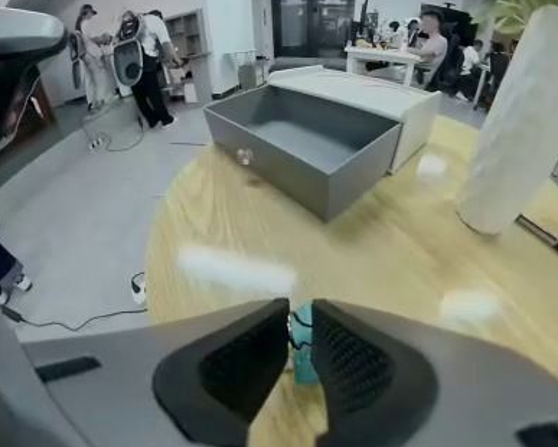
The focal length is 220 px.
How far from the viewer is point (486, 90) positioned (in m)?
2.148

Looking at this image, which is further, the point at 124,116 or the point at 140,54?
the point at 124,116

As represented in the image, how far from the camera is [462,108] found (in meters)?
2.411

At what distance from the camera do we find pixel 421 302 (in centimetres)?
13.5

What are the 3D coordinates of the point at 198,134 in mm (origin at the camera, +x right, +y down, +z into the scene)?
(-831, -874, 2032)

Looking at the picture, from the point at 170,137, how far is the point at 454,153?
2.408 m

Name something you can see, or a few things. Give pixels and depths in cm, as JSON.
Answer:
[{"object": "round wooden table", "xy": [410, 257], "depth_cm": 16.0}, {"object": "open grey box", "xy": [296, 178], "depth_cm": 18.4}]

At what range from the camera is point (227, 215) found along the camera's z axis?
20.7cm

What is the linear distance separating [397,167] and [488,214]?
11.6cm

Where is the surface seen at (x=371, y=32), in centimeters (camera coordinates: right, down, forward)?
(103.4, -218.9, 179.9)

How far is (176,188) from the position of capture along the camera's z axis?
0.244 meters

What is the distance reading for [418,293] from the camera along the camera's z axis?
139 millimetres

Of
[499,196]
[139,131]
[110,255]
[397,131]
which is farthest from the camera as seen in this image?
[139,131]

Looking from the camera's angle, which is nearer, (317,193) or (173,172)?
(317,193)

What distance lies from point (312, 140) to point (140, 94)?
2.599m

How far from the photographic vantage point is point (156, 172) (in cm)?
161.0

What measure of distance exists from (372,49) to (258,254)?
2049 millimetres

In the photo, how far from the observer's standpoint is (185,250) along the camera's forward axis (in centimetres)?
18.2
